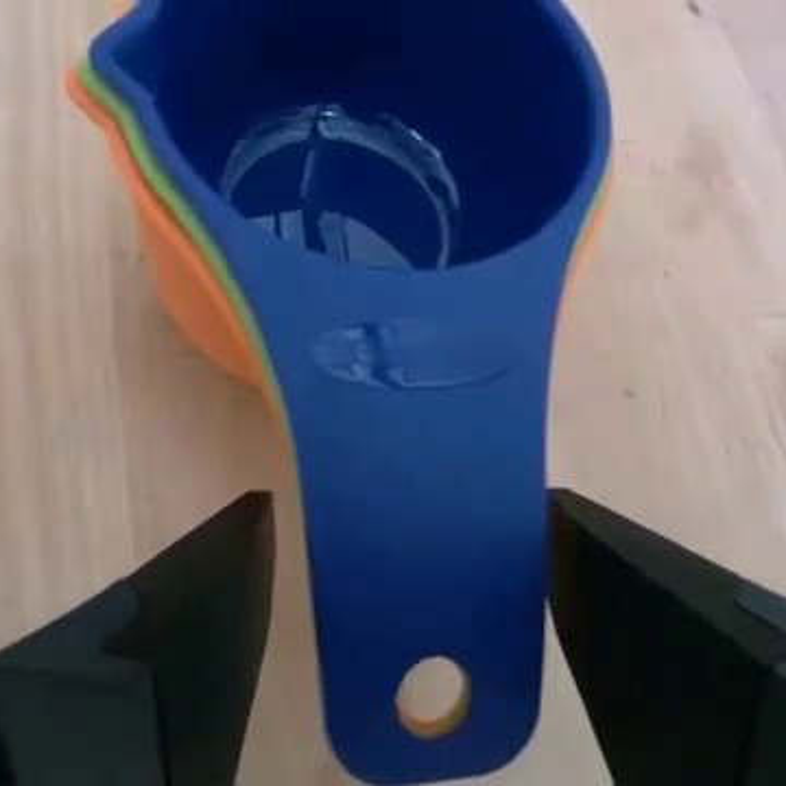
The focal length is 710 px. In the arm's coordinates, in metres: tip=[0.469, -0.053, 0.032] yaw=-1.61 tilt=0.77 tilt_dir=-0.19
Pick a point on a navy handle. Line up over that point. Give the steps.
Navy handle: pixel (422, 481)
Spot straight below the gripper: (402, 518)
Gap right in the picture ≈ -0.003 m
Gap up in the picture ≈ 0.000 m
Picture right, in the arm's axes = (cos(yaw), sin(yaw)) = (cos(-1.61), sin(-1.61)) = (-0.039, -0.999)
Picture up, in the arm's axes = (-sin(yaw), cos(yaw)) = (0.999, -0.039)
Move = gap right × picture right + gap up × picture up = -0.003 × (-0.039, -0.999) + 0.000 × (0.999, -0.039) = (0.000, 0.003) m
Target = tip + move = (0.469, -0.053) + (0.000, 0.003) = (0.469, -0.050) m
Distance to move = √(0.000² + 0.003²) = 0.003 m
Lined up already (within 0.02 m)? 0.003 < 0.02, so yes
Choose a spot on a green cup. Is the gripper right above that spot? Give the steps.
Green cup: pixel (145, 160)
Spot straight below the gripper: (402, 518)
Gap right in the picture ≈ -0.041 m
Gap up in the picture ≈ 0.040 m
Picture right, in the arm's axes = (cos(yaw), sin(yaw)) = (cos(-1.61), sin(-1.61)) = (-0.039, -0.999)
Picture up, in the arm's axes = (-sin(yaw), cos(yaw)) = (0.999, -0.039)
Move = gap right × picture right + gap up × picture up = -0.041 × (-0.039, -0.999) + 0.040 × (0.999, -0.039) = (0.042, 0.039) m
Target = tip + move = (0.469, -0.053) + (0.042, 0.039) = (0.511, -0.014) m
Distance to move = √(0.042² + 0.039²) = 0.057 m
Lined up (within 0.02 m)? 0.057 ≥ 0.02, so no
